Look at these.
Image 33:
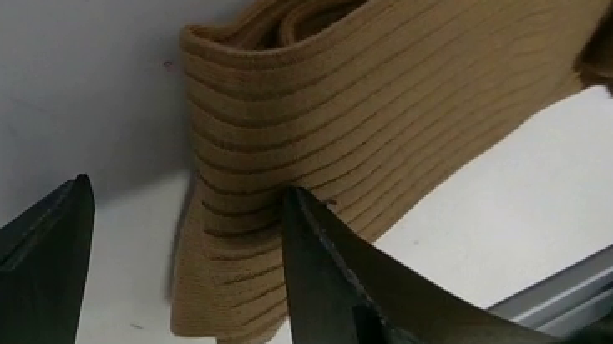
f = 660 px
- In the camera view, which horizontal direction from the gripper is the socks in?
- Right.
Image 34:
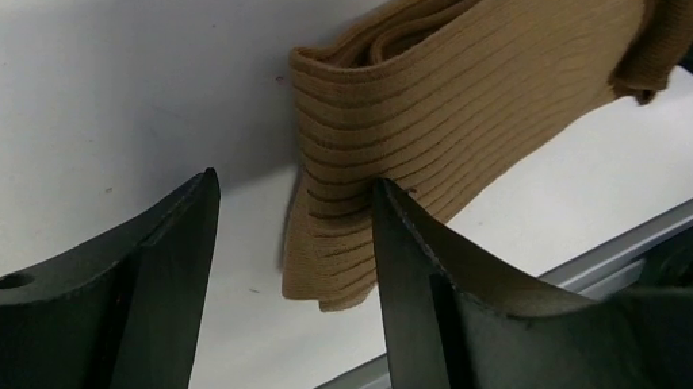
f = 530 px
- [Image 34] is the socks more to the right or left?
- Right.
